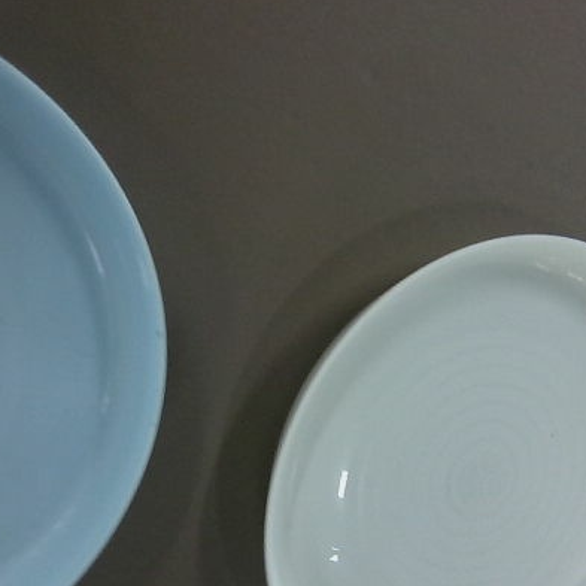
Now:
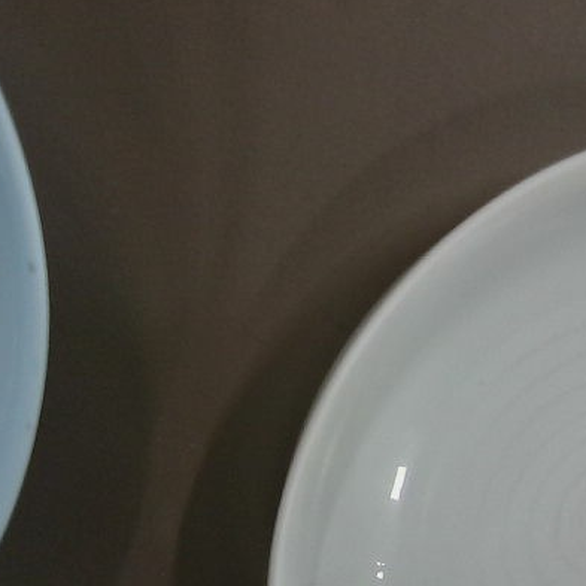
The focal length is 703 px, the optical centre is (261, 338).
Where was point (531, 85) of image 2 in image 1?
[428, 204]
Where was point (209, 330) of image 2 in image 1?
[236, 364]
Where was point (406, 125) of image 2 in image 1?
[352, 233]
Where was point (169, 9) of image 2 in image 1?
[211, 173]
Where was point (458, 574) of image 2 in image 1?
[396, 516]
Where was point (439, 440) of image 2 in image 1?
[380, 428]
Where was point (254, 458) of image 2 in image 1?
[264, 444]
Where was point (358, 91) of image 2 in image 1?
[323, 214]
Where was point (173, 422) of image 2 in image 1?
[214, 423]
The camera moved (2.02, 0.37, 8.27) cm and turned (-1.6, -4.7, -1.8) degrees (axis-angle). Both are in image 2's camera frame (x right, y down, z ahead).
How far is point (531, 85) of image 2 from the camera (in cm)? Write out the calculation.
Match in image 1: (428, 204)
Lens distortion: small
Corrected for the turn = (428, 204) rotated by (1.6, 4.7, 1.8) degrees = (496, 187)
Disparity in y = 187 - 85 = 102 px
Pixels from centre = 187 - 338 = -151 px
Depth = (focal length * move down - pixels from centre * move ahead) / disparity = (703 * 0.37 - (-151) * 8.27) / 102 = (260.11 - (-1248.77)) / 102 = 1508.88 / 102 = 14.8 cm
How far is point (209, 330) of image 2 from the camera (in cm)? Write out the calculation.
Match in image 1: (236, 364)
Lens distortion: small
Corrected for the turn = (236, 364) rotated by (1.6, 4.7, 1.8) degrees = (293, 344)
Disparity in x = 293 - 209 = 84 px
Pixels from centre = 293 - 261 = 32 px
Depth = (focal length * move right - pixels from centre * move ahead) / disparity = (703 * 2.02 - 32 * 8.27) / 84 = (1420.06 - 264.64) / 84 = 1155.42 / 84 = 13.8 cm
